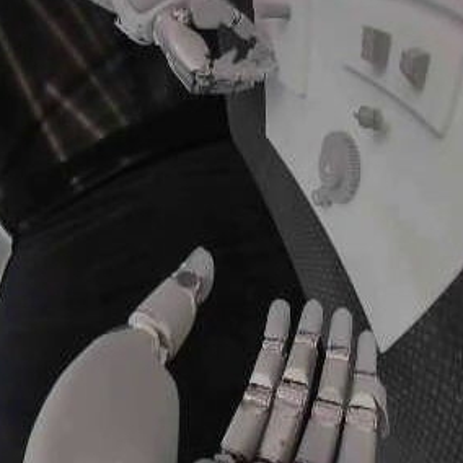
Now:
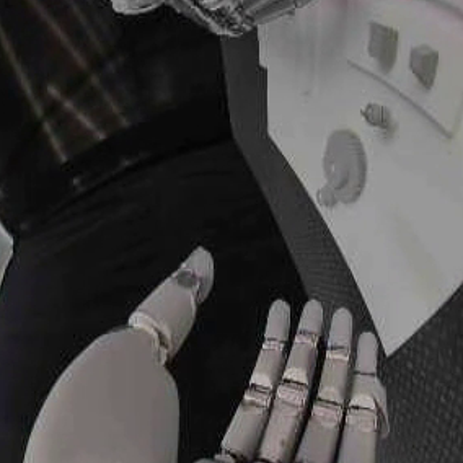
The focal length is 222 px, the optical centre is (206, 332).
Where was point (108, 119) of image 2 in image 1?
[107, 119]
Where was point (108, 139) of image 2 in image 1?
[107, 139]
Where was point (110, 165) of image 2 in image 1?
[109, 165]
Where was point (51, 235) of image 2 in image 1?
[50, 235]
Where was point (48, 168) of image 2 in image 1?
[47, 168]
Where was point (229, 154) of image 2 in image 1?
[227, 154]
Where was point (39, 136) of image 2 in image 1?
[38, 135]
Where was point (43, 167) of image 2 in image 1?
[42, 166]
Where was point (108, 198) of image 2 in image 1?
[107, 197]
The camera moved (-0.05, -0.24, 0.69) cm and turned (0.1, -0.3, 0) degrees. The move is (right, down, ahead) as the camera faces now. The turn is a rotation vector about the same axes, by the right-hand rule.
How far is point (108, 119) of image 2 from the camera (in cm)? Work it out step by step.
In image 1: (107, 119)
Lens distortion: too large to triangulate
Estimated depth: about 117.2 cm
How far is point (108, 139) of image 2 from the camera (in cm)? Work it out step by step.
In image 1: (107, 139)
Lens distortion: too large to triangulate
Estimated depth: about 127.7 cm
